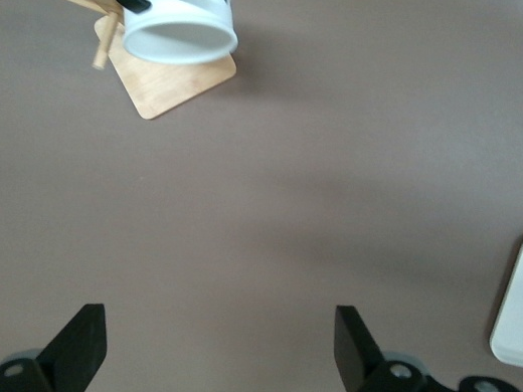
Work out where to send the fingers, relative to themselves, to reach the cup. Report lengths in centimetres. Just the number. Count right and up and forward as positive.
(-4.3, +16.8, +14.9)
